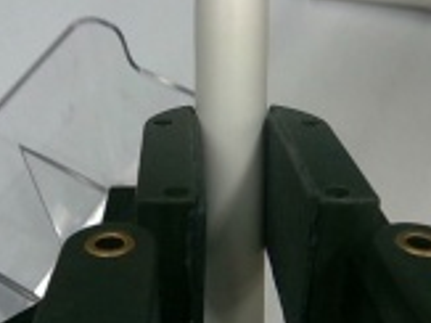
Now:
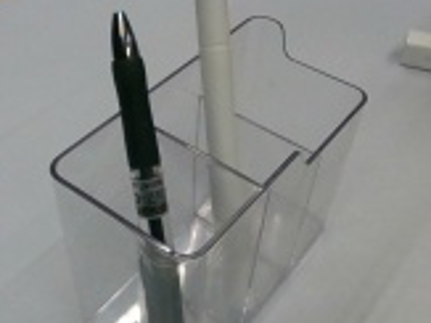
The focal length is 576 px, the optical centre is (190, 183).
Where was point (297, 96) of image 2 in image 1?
[157, 113]
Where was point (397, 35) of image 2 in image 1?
out of view
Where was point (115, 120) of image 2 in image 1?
out of view
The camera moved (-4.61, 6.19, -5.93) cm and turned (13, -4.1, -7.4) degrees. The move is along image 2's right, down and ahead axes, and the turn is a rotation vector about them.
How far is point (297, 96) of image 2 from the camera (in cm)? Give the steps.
Match in image 1: (157, 113)
Lens distortion: small
With the camera's turn undone = (157, 113) rotated by (-13, 4.1, 7.4) degrees = (199, 243)
Shift in y = 243 - 96 = 147 px
Pixels from centre = 243 - 183 = 60 px
Depth = (focal length * move down - pixels from centre * move ahead) / shift = (576 * 6.19 - 60 * (-5.93)) / 147 = (3565.44 - (-355.8)) / 147 = 3921.24 / 147 = 26.7 cm
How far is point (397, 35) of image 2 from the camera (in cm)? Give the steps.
Match in image 1: out of view, so can't triangulate
Depth ≈ 43.4 cm
